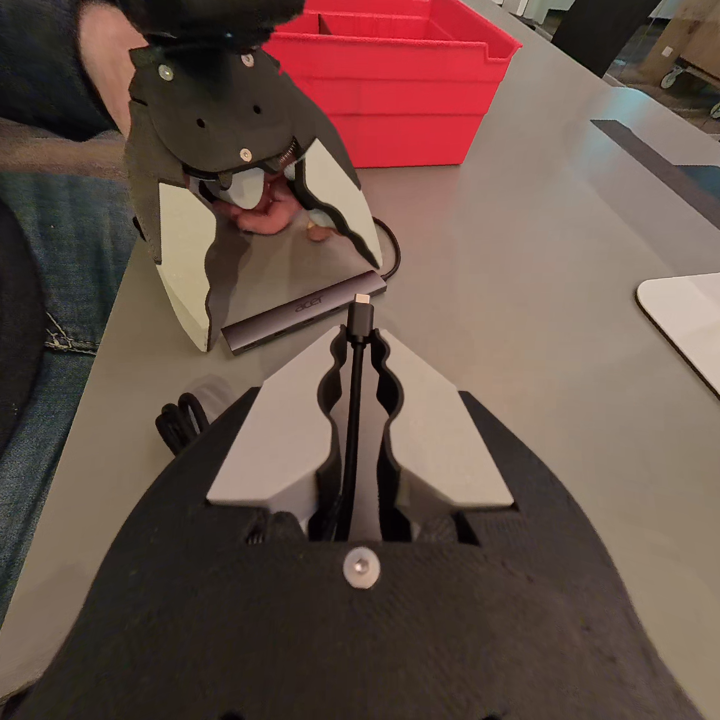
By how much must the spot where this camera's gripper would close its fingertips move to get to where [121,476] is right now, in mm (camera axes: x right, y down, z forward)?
(-123, 75, 3)

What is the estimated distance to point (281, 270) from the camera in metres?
0.24

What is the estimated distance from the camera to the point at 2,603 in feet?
0.52

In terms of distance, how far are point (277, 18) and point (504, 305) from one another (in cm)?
21.4

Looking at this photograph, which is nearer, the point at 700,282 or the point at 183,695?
the point at 183,695

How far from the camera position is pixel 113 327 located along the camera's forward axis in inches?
7.94

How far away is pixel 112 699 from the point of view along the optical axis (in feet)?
0.12

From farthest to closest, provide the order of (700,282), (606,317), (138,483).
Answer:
1. (700,282)
2. (606,317)
3. (138,483)

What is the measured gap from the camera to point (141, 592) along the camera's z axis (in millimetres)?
50

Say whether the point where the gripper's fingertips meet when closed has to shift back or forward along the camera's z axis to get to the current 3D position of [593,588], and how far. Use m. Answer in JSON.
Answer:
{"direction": "back", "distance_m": 0.102}

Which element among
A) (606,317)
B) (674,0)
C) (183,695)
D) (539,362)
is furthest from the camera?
(674,0)

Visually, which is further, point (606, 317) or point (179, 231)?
point (606, 317)

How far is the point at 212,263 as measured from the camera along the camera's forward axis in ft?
0.79

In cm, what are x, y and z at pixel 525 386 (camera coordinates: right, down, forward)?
(11.2, 1.8, 20.4)

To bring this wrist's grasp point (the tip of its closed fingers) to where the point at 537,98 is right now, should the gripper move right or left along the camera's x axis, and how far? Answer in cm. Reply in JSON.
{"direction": "right", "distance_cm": 28.7}

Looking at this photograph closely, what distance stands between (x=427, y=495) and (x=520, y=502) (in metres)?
0.02

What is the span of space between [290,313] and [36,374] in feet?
0.58

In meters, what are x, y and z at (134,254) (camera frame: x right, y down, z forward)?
(-0.178, -0.084, 0.238)

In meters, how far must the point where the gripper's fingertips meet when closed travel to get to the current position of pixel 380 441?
0.07

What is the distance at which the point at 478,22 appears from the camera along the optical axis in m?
0.30

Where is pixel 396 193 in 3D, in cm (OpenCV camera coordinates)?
(3.7, -17.2, 31.3)

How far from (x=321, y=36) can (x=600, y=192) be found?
0.33 meters

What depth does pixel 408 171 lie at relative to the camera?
0.34m

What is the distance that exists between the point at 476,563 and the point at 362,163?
0.37m

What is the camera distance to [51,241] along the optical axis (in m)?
0.25

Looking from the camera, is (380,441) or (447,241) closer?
(380,441)
